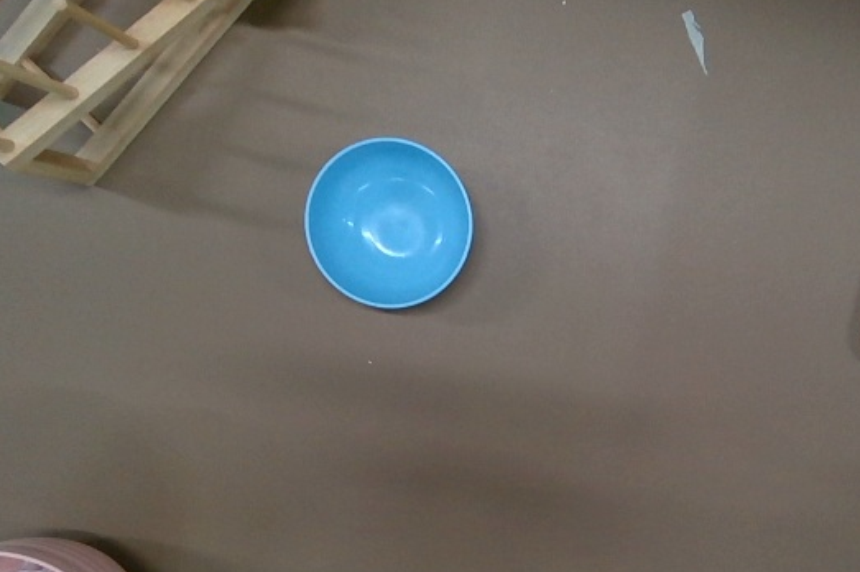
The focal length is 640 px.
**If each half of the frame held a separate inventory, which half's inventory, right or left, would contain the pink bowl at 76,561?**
Left

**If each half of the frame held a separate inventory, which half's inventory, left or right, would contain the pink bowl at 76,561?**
Left

